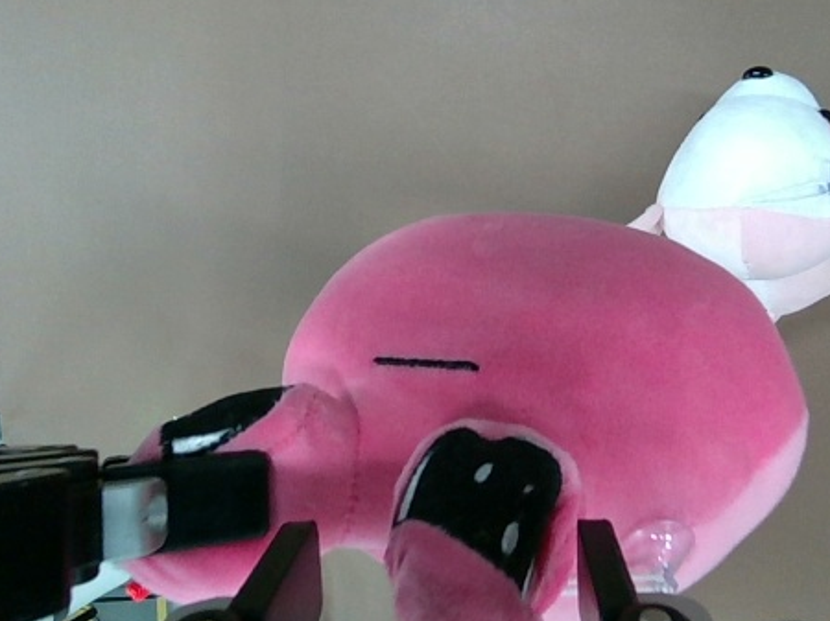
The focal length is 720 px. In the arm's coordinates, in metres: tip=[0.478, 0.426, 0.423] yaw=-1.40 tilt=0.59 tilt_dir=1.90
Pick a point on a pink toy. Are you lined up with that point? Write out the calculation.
Pink toy: pixel (511, 376)
Going straight down, the gripper lands at: (446, 551)
Gap right in the picture ≈ -0.006 m (as if seen from straight overhead; perspective puts the point's pixel right of the landing spot)
Gap up in the picture ≈ 0.029 m
Picture right, in the arm's axes = (cos(yaw), sin(yaw)) = (cos(-1.40), sin(-1.40)) = (0.170, -0.985)
Picture up, in the arm's axes = (-sin(yaw), cos(yaw)) = (0.985, 0.170)
Move = gap right × picture right + gap up × picture up = -0.006 × (0.170, -0.985) + 0.029 × (0.985, 0.170) = (0.028, 0.011) m
Target = tip + move = (0.478, 0.426) + (0.028, 0.011) = (0.506, 0.437) m
Distance to move = √(0.028² + 0.011²) = 0.030 m
Lined up (within 0.02 m)? 0.030 ≥ 0.02, so no
